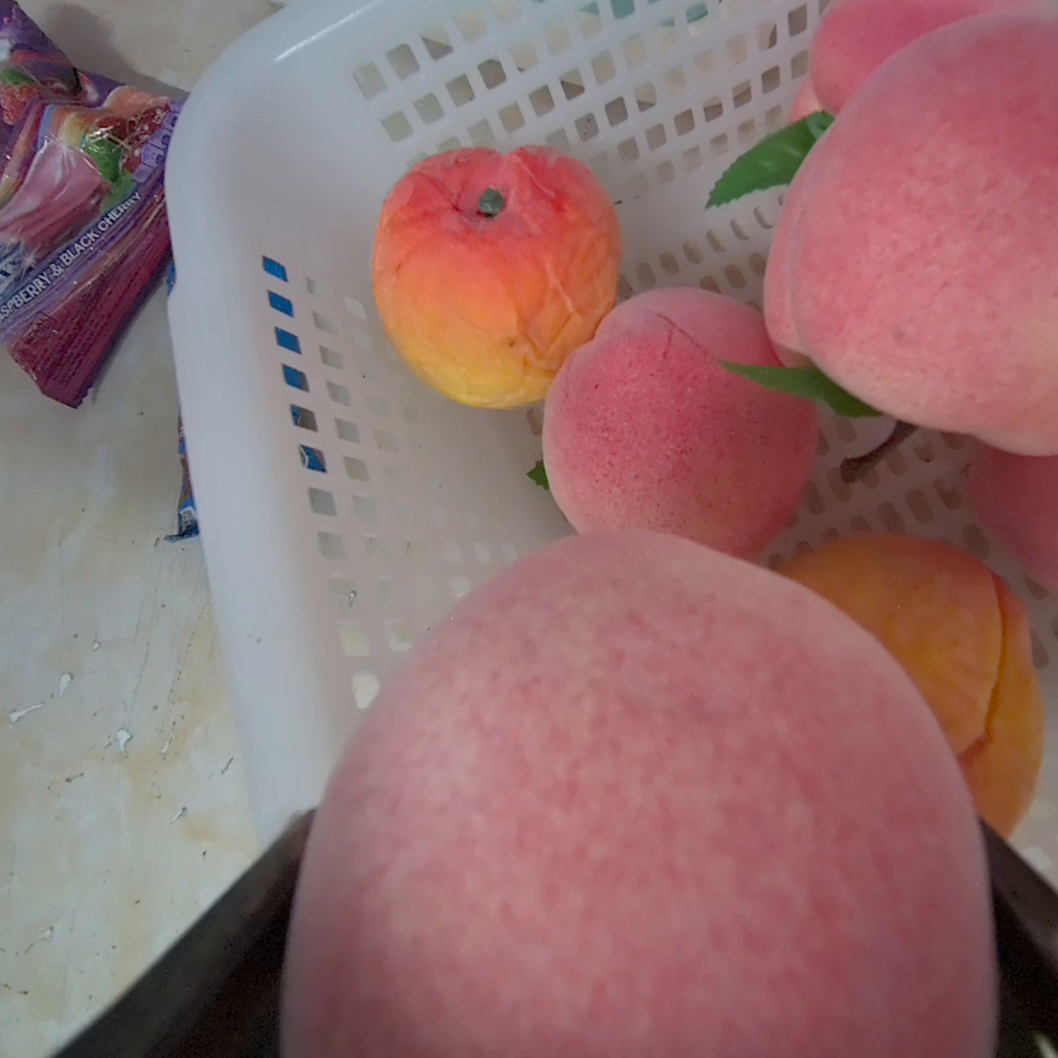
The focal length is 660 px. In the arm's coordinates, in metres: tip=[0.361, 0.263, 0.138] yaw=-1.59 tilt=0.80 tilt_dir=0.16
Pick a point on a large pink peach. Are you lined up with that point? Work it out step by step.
Large pink peach: at (500, 914)
Spot straight below the gripper: (631, 843)
Error right in the picture ≈ -0.004 m
Error up in the picture ≈ 0.002 m
Picture right, in the arm's axes = (cos(yaw), sin(yaw)) = (cos(-1.59), sin(-1.59)) = (-0.019, -1.000)
Picture up, in the arm's axes = (-sin(yaw), cos(yaw)) = (1.000, -0.019)
Move = error right × picture right + error up × picture up = -0.004 × (-0.019, -1.000) + 0.002 × (1.000, -0.019) = (0.002, 0.004) m
Goal = tip + move = (0.361, 0.263) + (0.002, 0.004) = (0.363, 0.267) m
Distance to move = √(0.002² + 0.004²) = 0.004 m
Lined up (within 0.02 m)? 0.004 < 0.02, so yes
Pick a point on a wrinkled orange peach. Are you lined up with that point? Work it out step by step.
Wrinkled orange peach: at (500, 230)
Spot straight below the gripper: (631, 843)
Error right in the picture ≈ -0.041 m
Error up in the picture ≈ 0.126 m
Picture right, in the arm's axes = (cos(yaw), sin(yaw)) = (cos(-1.59), sin(-1.59)) = (-0.019, -1.000)
Picture up, in the arm's axes = (-sin(yaw), cos(yaw)) = (1.000, -0.019)
Move = error right × picture right + error up × picture up = -0.041 × (-0.019, -1.000) + 0.126 × (1.000, -0.019) = (0.127, 0.039) m
Goal = tip + move = (0.361, 0.263) + (0.127, 0.039) = (0.488, 0.302) m
Distance to move = √(0.127² + 0.039²) = 0.133 m
Lined up (within 0.02 m)? 0.133 ≥ 0.02, so no
